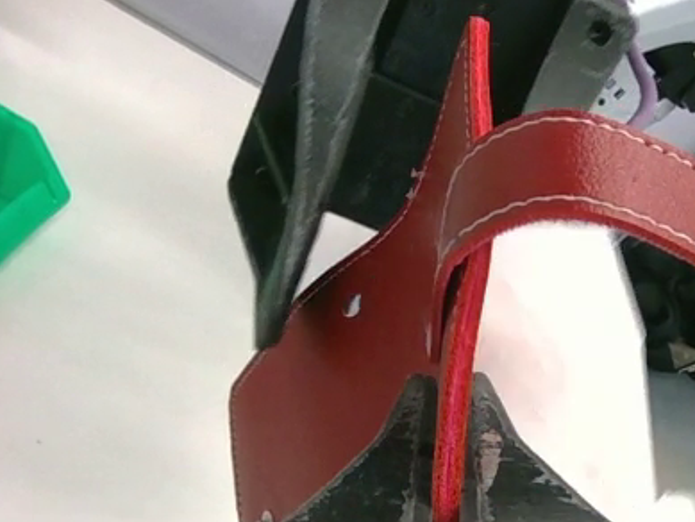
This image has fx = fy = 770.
what depth is the point at (174, 347) at
Reply in plain English.
The point at (174, 347) sits about 25.1 inches away.

how far past the point at (520, 31) is the point at (654, 86), depth-wise
Reply in plain English.
Around 12.5 inches deeper.

Measure how much further back the point at (149, 115) is relative to the point at (324, 79). Reply in plain English.
Close to 23.5 inches.

Distance of the point at (520, 31) relative to the point at (304, 215)? Reply in plain English.
I'd say 3.4 inches.

how far away is the point at (654, 86) from the point at (517, 84)
Reply in plain English.
14.4 inches

Report the depth value at the point at (517, 84). Reply in plain English.
8.7 inches, roughly.

